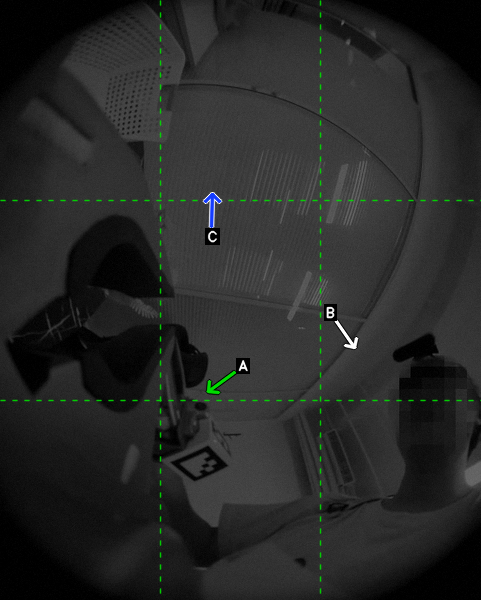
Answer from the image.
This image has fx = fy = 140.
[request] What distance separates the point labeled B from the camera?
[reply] 1230 mm
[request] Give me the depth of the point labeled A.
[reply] 1340 mm
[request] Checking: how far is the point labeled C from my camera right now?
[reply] 553 mm
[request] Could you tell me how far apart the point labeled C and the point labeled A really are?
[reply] 1648 mm
